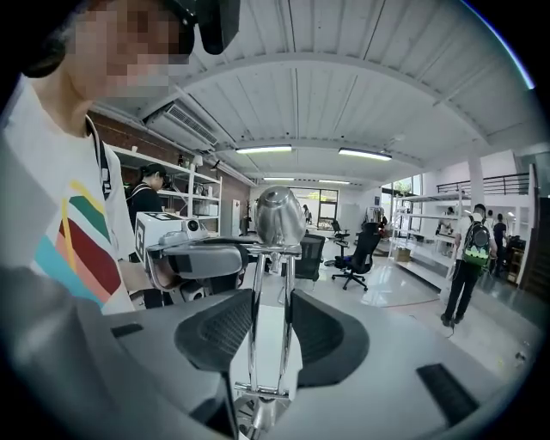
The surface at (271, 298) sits 1.88 m from the camera.
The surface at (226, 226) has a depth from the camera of 4.00 m.
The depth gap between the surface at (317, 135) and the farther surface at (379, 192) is 2.12 m.
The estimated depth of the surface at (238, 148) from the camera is 2.58 m.
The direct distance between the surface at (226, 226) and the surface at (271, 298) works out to 2.78 m.
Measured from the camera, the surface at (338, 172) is 4.16 m away.
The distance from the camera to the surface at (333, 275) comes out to 2.43 m.
